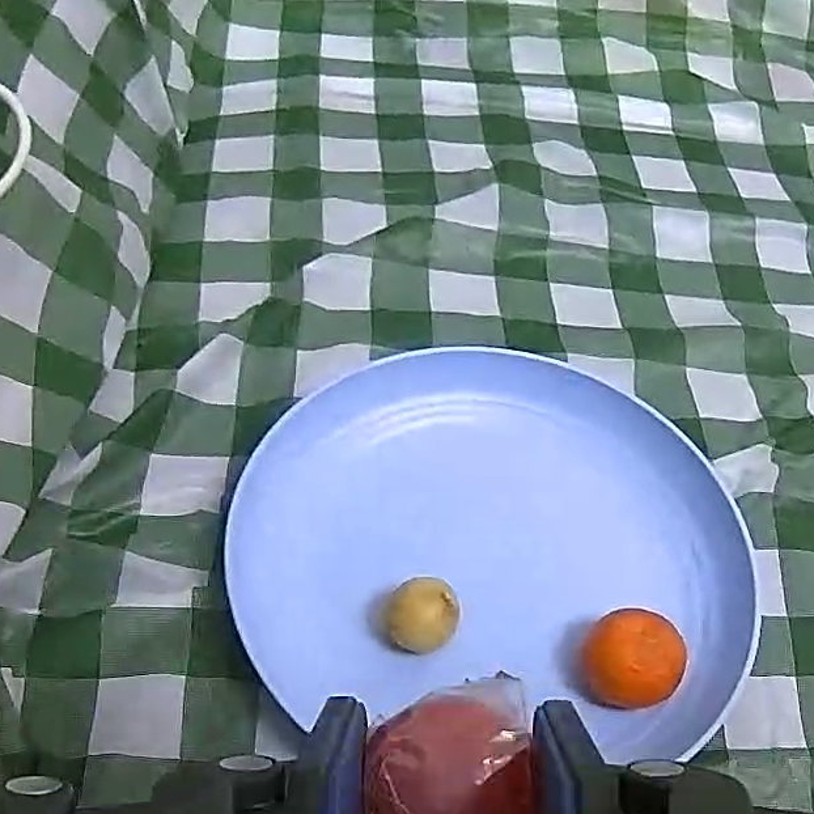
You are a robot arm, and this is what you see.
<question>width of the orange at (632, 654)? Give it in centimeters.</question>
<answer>Around 3.8 cm across.</answer>
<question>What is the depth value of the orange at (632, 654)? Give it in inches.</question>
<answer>About 13.0 in from the camera.</answer>
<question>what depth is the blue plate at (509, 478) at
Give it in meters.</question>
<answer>0.394 m, roughly.</answer>
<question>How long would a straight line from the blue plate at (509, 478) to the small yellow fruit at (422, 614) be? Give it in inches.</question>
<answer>About 3.3 in, straight-line.</answer>
